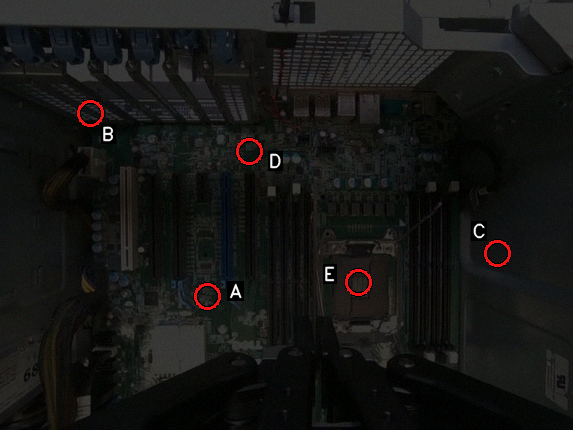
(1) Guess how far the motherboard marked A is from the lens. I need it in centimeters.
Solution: around 30.6 cm
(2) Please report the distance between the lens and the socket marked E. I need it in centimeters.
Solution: around 31.0 cm
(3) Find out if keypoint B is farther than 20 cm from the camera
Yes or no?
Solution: yes
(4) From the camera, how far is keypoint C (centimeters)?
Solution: around 26.7 cm
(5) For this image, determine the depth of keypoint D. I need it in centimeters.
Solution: around 30.5 cm
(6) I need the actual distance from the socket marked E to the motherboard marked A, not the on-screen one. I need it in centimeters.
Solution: around 13.3 cm
